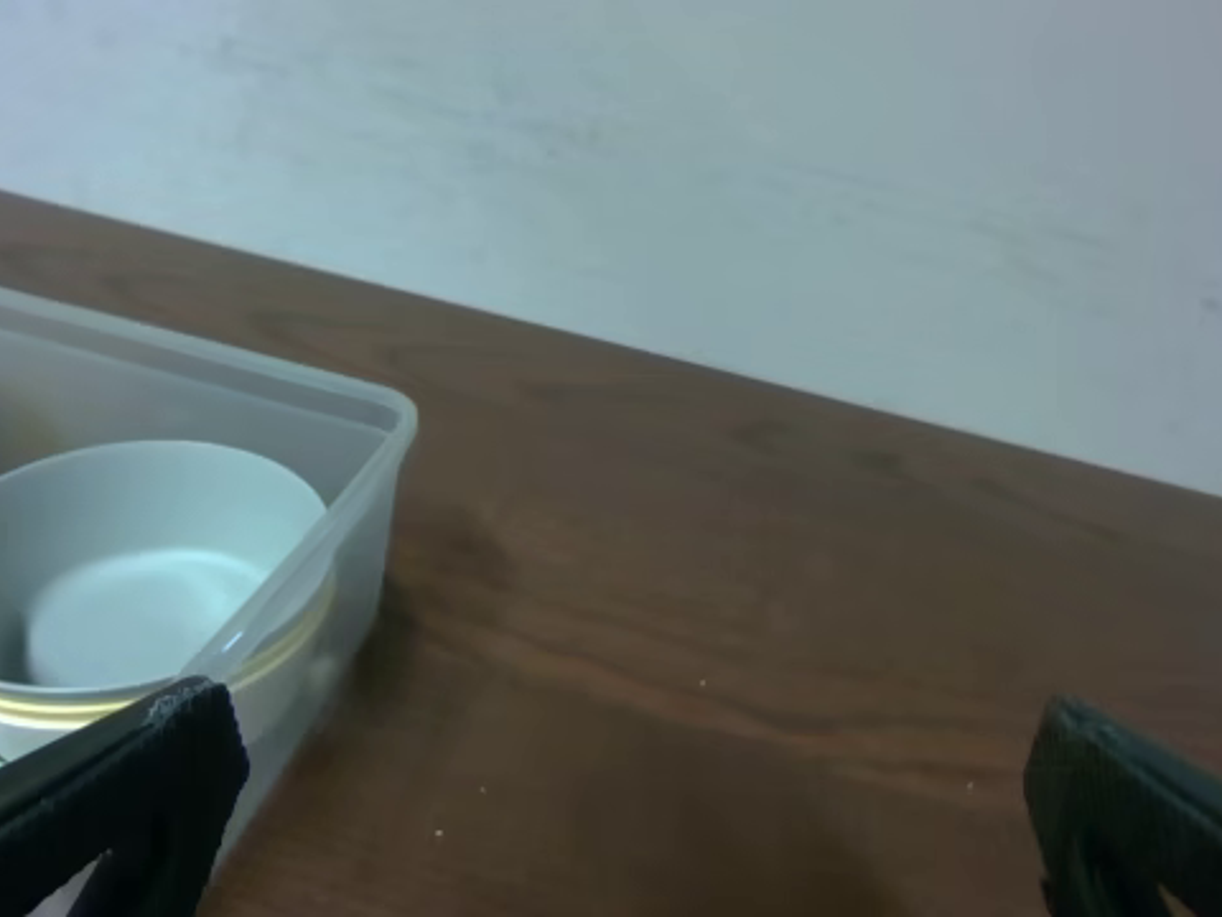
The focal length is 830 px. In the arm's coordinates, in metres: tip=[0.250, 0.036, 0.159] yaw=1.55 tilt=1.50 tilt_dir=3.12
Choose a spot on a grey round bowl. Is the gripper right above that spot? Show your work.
Grey round bowl: pixel (72, 582)
Spot straight below the gripper: below the image
Offset right in the image ≈ -0.182 m
Offset up in the image ≈ 0.166 m
Image right, in the arm's axes = (cos(yaw), sin(yaw)) = (cos(1.55), sin(1.55)) = (0.021, 1.000)
Image up, in the arm's axes = (-sin(yaw), cos(yaw)) = (-1.000, 0.021)
Move = offset right · image right + offset up · image up = -0.182 · (0.021, 1.000) + 0.166 · (-1.000, 0.021) = (-0.170, -0.179) m
Target = tip + move = (0.250, 0.036) + (-0.170, -0.179) = (0.080, -0.143) m
Distance to move = √((-0.170)² + (-0.179)²) = 0.247 m
Lined up (within 0.02 m)? 0.247 ≥ 0.02, so no
